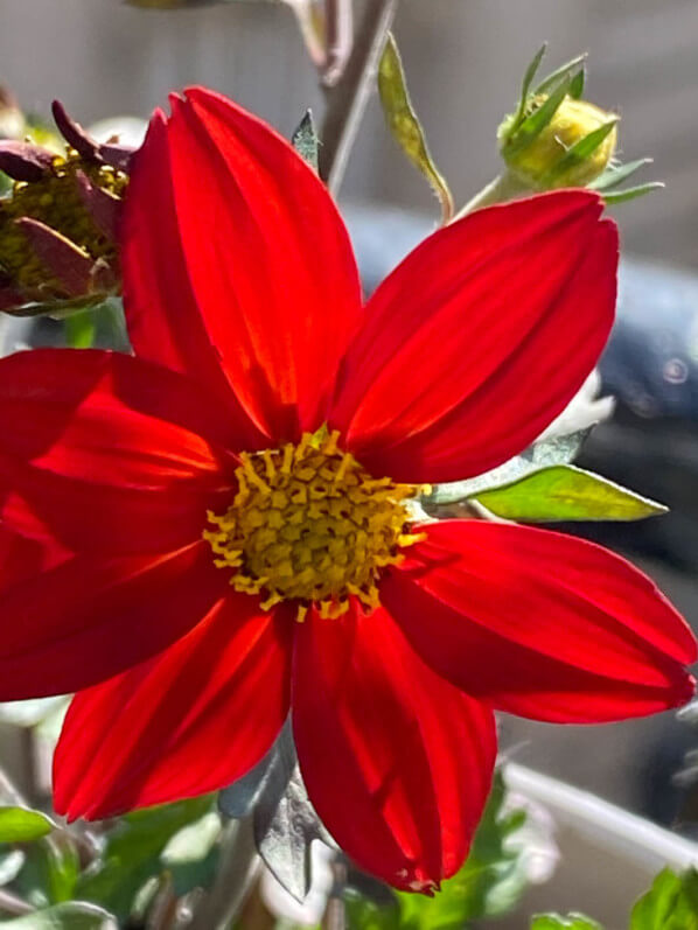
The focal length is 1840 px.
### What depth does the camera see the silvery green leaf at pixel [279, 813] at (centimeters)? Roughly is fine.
16 cm.

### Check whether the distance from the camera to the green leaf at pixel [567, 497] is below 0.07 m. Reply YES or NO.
NO.

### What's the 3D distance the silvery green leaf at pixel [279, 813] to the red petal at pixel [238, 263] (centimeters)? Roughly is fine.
5 cm.

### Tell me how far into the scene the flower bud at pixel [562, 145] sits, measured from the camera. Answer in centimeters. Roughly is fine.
17 cm.

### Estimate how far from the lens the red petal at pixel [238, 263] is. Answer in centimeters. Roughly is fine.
14 cm.

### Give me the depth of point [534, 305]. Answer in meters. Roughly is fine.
0.14 m.

